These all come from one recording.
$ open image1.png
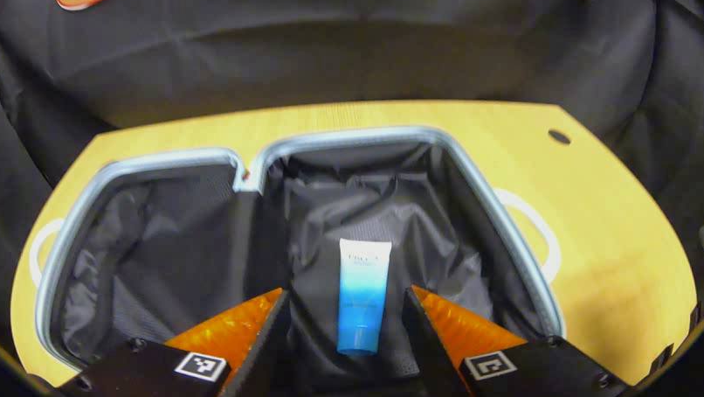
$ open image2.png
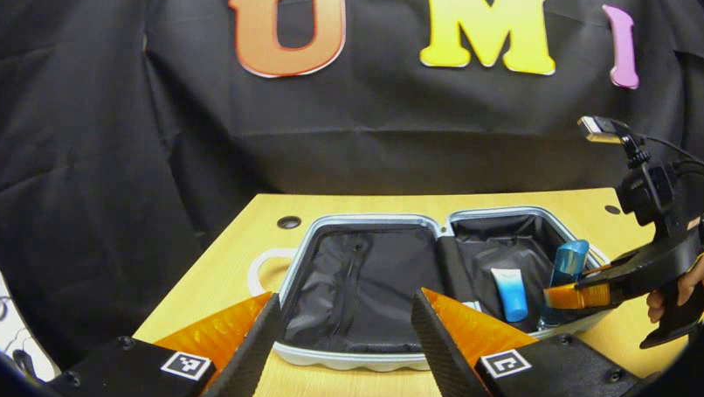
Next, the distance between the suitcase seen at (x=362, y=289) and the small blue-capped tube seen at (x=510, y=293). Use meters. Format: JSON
{"answer_m": 0.21}
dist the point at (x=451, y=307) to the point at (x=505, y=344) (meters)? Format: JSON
{"answer_m": 0.04}
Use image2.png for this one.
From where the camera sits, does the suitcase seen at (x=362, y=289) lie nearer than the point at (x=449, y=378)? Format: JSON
{"answer": false}
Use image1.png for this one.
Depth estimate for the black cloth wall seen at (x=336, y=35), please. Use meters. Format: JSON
{"answer_m": 0.37}
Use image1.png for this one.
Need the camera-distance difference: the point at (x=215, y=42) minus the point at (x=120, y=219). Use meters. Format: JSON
{"answer_m": 0.10}
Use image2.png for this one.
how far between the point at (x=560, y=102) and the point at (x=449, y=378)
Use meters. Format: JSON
{"answer_m": 0.74}
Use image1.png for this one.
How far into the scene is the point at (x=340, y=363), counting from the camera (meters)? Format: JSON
{"answer_m": 0.19}
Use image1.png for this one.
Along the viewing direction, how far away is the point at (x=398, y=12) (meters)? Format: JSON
{"answer_m": 0.34}
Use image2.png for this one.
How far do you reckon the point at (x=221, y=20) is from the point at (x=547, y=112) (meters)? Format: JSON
{"answer_m": 0.86}
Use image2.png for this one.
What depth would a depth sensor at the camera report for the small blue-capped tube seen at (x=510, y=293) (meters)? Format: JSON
{"answer_m": 0.33}
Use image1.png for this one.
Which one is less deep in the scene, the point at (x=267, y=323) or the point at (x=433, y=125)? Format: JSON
{"answer": "point at (x=267, y=323)"}
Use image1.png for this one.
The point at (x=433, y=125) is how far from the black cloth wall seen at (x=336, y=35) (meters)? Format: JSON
{"answer_m": 0.24}
